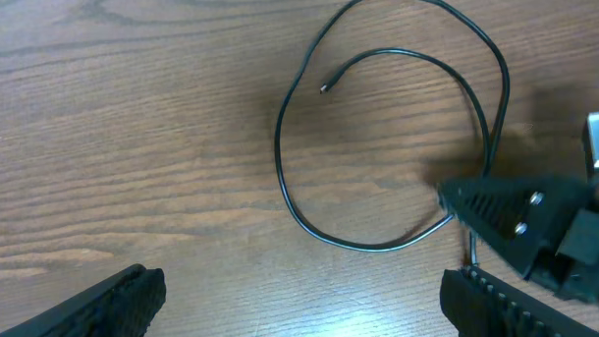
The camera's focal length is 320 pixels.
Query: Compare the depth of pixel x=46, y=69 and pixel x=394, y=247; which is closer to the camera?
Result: pixel x=394, y=247
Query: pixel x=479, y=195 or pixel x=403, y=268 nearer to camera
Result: Pixel x=479, y=195 is nearer the lens.
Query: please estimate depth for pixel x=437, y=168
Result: It's roughly 28.0 cm from the lens.
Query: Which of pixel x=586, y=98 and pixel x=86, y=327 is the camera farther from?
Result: Pixel x=586, y=98 is further away.
